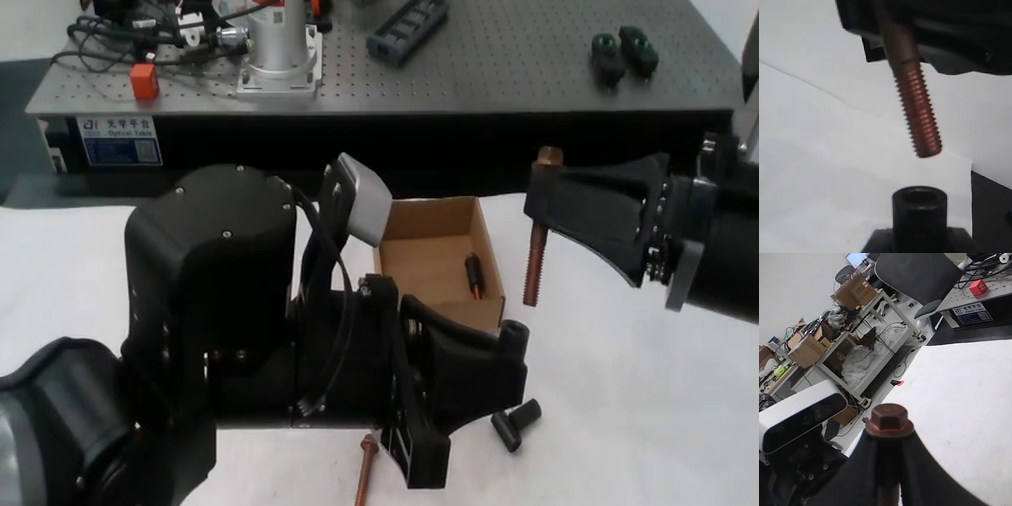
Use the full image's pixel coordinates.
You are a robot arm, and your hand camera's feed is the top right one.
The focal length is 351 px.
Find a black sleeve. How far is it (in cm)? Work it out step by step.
Pixel: (920, 213)
Edges: (894, 243), (946, 243)
Size in pixels = 946 - 894 = 52 px
True size ≈ 1.6 cm
Distance = focal length × true size / size in pixels = 351 × 1.6 / 52 = 10.8 cm
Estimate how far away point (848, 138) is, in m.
0.60
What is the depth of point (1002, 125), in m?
0.66
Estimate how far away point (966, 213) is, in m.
0.58
